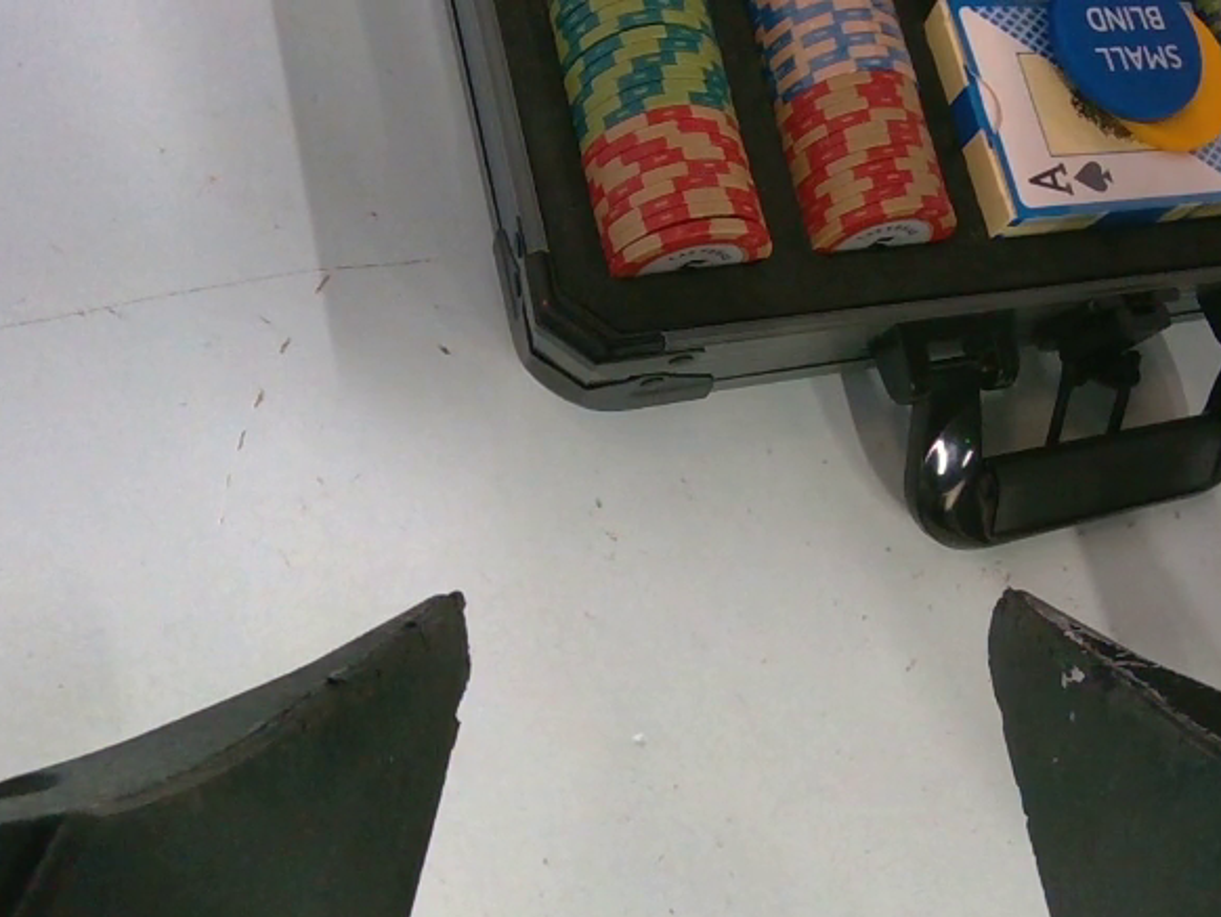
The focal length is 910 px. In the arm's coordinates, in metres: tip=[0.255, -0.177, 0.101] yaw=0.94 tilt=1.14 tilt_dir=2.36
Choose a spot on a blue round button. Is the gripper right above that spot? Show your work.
Blue round button: pixel (1125, 43)
Going straight down, the gripper lands at: (616, 662)
Error right in the image ≈ 0.122 m
Error up in the image ≈ 0.163 m
Image right, in the arm's axes = (cos(yaw), sin(yaw)) = (cos(0.94), sin(0.94)) = (0.590, 0.808)
Image up, in the arm's axes = (-sin(yaw), cos(yaw)) = (-0.808, 0.590)
Move = error right * image right + error up * image up = 0.122 * (0.590, 0.808) + 0.163 * (-0.808, 0.590) = (-0.060, 0.195) m
Goal = tip + move = (0.255, -0.177) + (-0.060, 0.195) = (0.195, 0.018) m
Distance to move = sqrt((-0.060)^2 + 0.195^2) = 0.204 m
Lined up (within 0.02 m)? 0.204 >= 0.02, so no
